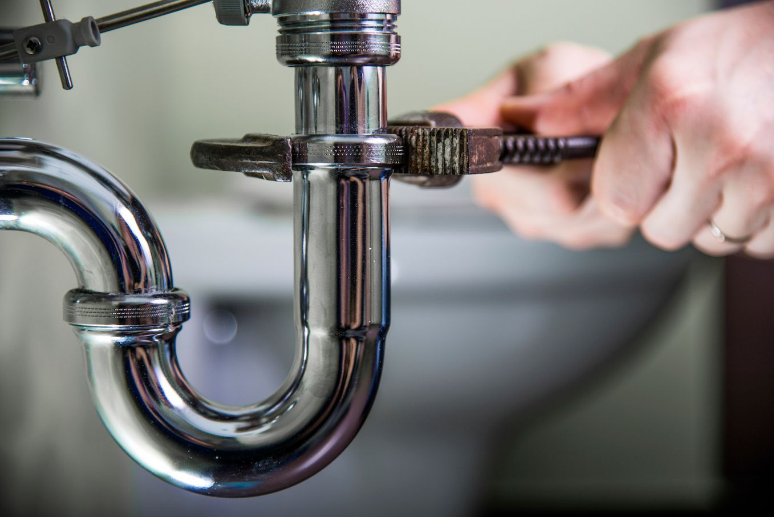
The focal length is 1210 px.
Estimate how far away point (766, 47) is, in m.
0.55
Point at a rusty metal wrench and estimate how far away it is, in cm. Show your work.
Pixel: (474, 149)
Edge pixels: (387, 130), (596, 150)
Span in pixels = √((596 − 387)² + (150 − 130)²) = 210 px
Actual span ≈ 7.4 cm
Depth = focal length × actual span ÷ span in pixels = 1210 × 7.4 ÷ 210 = 42.6 cm
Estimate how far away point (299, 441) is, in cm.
42.8
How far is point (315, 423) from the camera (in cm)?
42.8
